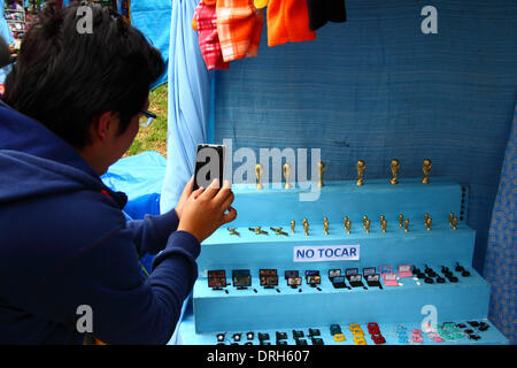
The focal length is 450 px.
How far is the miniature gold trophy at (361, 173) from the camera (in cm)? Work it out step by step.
Edge pixels: (361, 159), (360, 186)
Actual span ≈ 12.7 cm
Span in the image = √((361 - 360)² + (186 - 159)²) = 27 px
Depth = focal length · actual span / span in the image = 450 · 12.7 / 27 = 211.7 cm
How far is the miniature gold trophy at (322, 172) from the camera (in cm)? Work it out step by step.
Edge pixels: (322, 161), (322, 186)
Actual span ≈ 12.4 cm
Span in the image = 186 - 161 = 25 px
Depth = focal length · actual span / span in the image = 450 · 12.4 / 25 = 223.2 cm
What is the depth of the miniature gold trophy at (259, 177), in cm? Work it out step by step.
Edge pixels: (259, 163), (259, 189)
Actual span ≈ 12.5 cm
Span in the image = 189 - 163 = 26 px
Depth = focal length · actual span / span in the image = 450 · 12.5 / 26 = 216.3 cm
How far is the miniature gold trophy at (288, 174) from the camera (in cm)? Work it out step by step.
Edge pixels: (286, 162), (288, 189)
Actual span ≈ 12.7 cm
Span in the image = √((288 - 286)² + (189 - 162)²) = 27 px
Depth = focal length · actual span / span in the image = 450 · 12.7 / 27 = 211.7 cm
